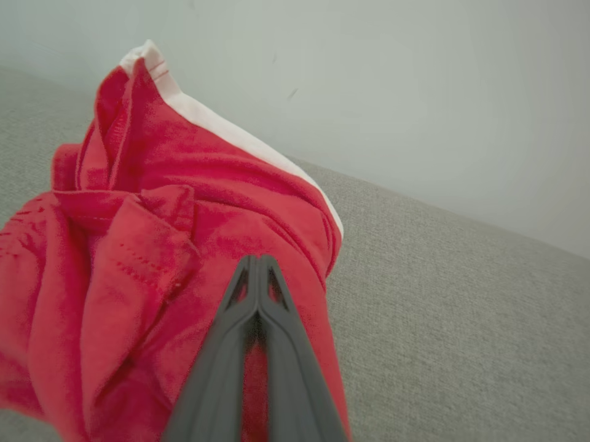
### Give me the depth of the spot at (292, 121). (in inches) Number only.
16.4

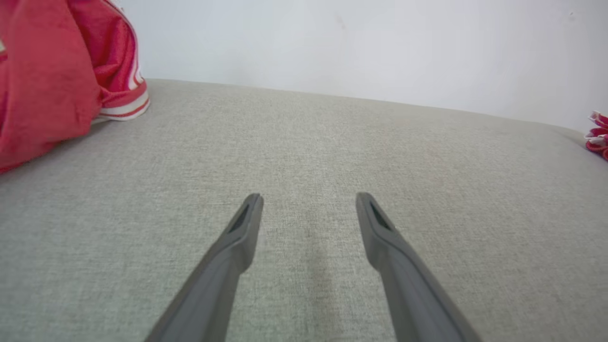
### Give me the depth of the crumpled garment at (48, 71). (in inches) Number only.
5.8

